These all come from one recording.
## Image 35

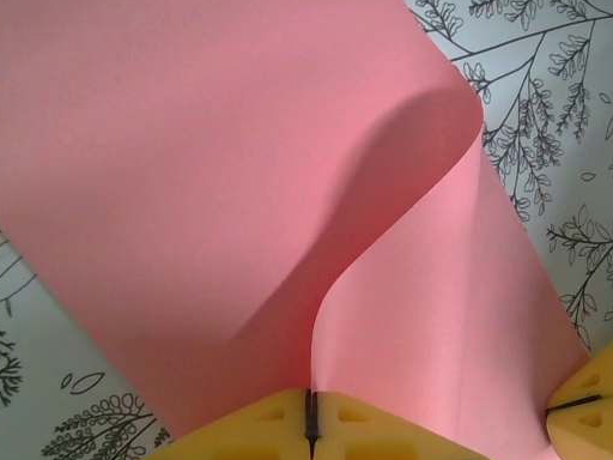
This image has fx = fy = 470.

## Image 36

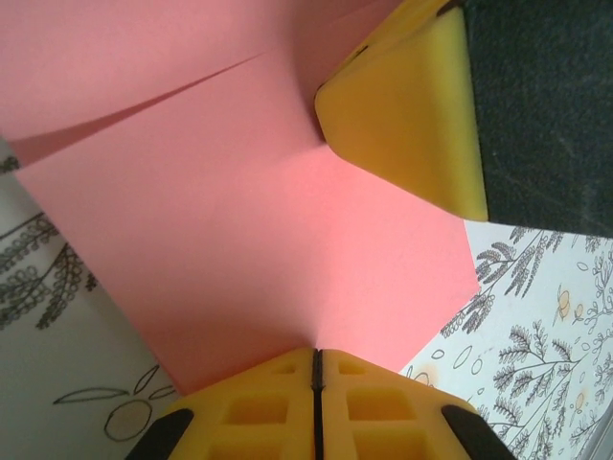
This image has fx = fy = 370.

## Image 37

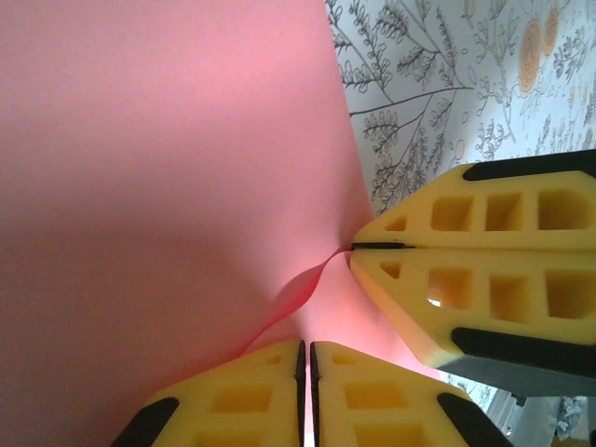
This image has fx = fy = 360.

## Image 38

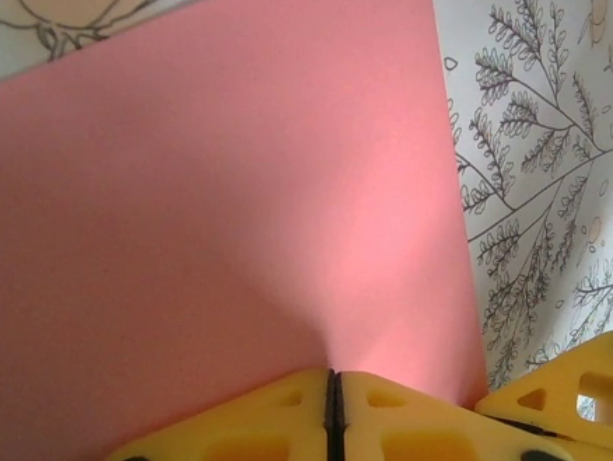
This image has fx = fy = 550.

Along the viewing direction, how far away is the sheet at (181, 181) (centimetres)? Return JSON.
{"value_cm": 6.8}
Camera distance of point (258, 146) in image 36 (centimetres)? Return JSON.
{"value_cm": 7.9}
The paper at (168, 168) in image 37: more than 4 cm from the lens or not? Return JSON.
{"value": true}
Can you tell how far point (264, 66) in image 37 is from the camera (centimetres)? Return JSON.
{"value_cm": 7.7}
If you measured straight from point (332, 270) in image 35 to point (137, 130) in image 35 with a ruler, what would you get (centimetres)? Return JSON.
{"value_cm": 4.9}
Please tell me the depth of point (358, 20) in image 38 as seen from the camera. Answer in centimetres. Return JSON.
{"value_cm": 8.1}
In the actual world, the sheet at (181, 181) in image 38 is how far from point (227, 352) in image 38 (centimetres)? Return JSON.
{"value_cm": 2.7}
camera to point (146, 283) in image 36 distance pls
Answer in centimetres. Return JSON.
{"value_cm": 7.0}
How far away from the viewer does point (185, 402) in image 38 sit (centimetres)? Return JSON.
{"value_cm": 7.7}
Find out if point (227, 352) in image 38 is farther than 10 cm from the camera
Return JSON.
{"value": false}
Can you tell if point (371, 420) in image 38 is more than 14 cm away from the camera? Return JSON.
{"value": false}
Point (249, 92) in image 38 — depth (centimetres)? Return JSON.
{"value_cm": 7.2}
